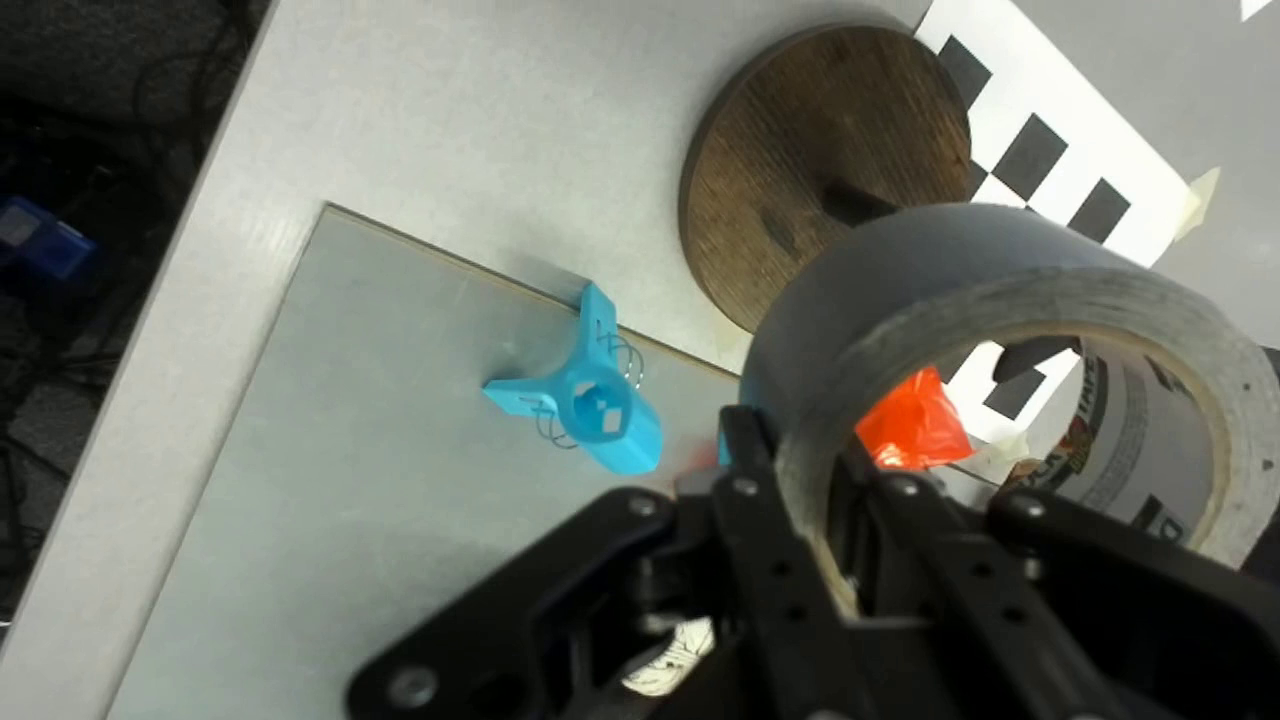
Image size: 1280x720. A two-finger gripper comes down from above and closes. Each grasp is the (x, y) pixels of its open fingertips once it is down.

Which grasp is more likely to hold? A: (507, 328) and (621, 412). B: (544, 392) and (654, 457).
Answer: B

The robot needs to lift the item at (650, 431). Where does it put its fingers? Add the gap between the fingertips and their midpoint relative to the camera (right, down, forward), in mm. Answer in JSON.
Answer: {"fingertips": [[518, 452], [697, 397]], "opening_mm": 84, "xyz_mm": [-14, 28, 328]}

